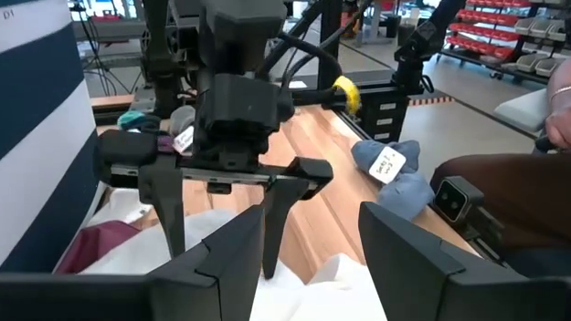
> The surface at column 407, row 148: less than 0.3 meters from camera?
No
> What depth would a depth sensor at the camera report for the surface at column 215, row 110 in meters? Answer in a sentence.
The photo places the surface at column 215, row 110 at a depth of 0.206 meters.
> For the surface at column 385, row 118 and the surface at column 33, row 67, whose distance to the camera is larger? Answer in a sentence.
Between the surface at column 385, row 118 and the surface at column 33, row 67, the more distant from the lens is the surface at column 385, row 118.
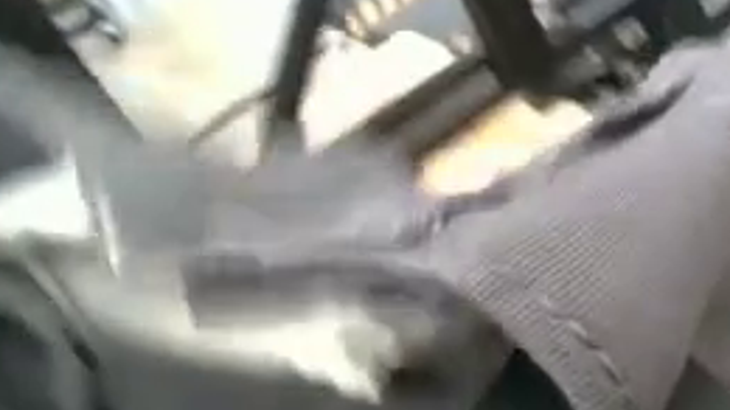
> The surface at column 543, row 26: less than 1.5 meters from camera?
Yes
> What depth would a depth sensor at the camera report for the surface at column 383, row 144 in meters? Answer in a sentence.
The photo places the surface at column 383, row 144 at a depth of 0.616 meters.
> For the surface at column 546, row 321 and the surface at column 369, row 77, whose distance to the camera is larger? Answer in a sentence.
Between the surface at column 546, row 321 and the surface at column 369, row 77, the more distant from the lens is the surface at column 369, row 77.
